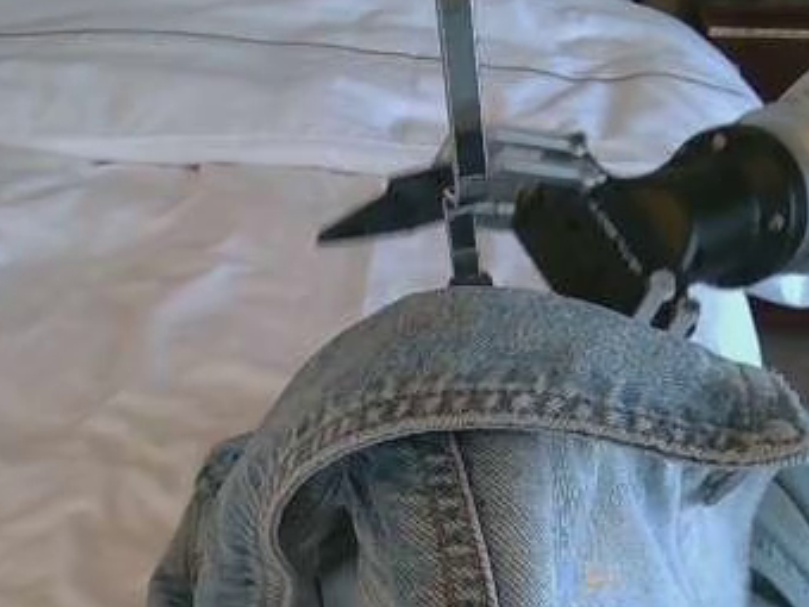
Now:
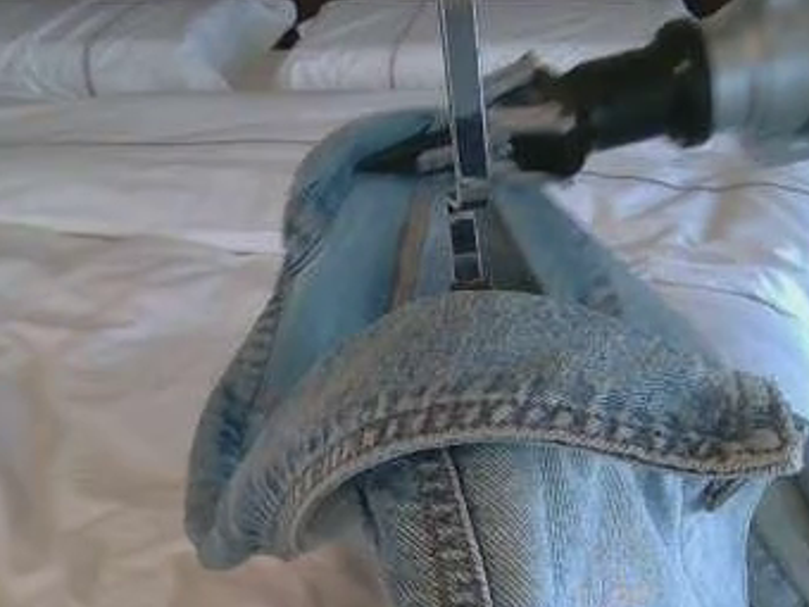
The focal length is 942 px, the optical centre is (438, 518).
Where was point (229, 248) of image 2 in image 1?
[87, 157]
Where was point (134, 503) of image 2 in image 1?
[14, 459]
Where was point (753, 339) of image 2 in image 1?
hidden
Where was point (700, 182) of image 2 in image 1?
[593, 72]
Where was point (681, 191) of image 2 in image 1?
[574, 83]
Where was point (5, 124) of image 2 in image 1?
out of view
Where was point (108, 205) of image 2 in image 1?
out of view
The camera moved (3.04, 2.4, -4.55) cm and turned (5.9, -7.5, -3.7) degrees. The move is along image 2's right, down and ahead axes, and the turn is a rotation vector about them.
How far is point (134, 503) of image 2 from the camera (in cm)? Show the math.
Same point in image 1: (14, 459)
Lens distortion: small
Without the rotation = (14, 459) rotated by (-5.9, 7.5, 3.7) degrees = (157, 535)
Parallax in y = 535 - 503 = 32 px
Pixels from centre = 535 - 518 = 17 px
Depth = (focal length * move down - pixels from centre * move ahead) / parallax = (942 * 2.4 - 17 * (-4.55)) / 32 = (2260.8 - (-77.35)) / 32 = 2338.15 / 32 = 73.1 cm
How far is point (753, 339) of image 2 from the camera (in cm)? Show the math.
Same point in image 1: hidden, so can't triangulate
Estimated depth: about 91.6 cm
